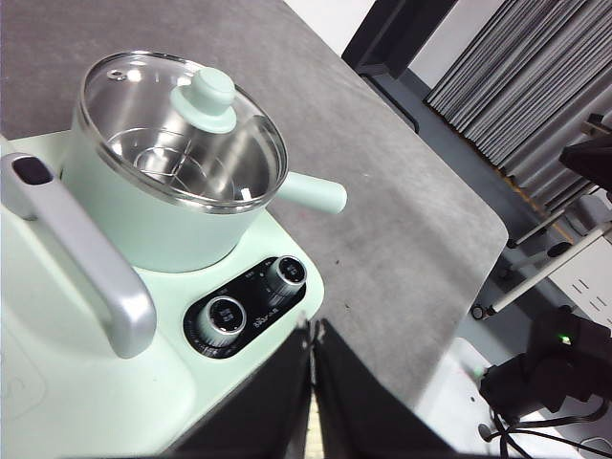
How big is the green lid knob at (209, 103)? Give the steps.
Physical span: about 4.2 cm
Edge pixels: (186, 120), (234, 86)
Span in the image = sqrt((234 - 186)^2 + (120 - 86)^2) = 59 px
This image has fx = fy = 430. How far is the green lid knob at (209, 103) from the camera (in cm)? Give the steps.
Distance = focal length * physical span / span in the image = 430 * 4.2 / 59 = 30.6 cm
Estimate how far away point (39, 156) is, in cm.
34.6
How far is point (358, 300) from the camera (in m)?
0.523
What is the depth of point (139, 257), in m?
0.325
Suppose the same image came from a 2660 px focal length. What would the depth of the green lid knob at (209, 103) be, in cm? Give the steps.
Distance = focal length * physical span / span in the image = 2660 * 4.2 / 59 = 189.4 cm
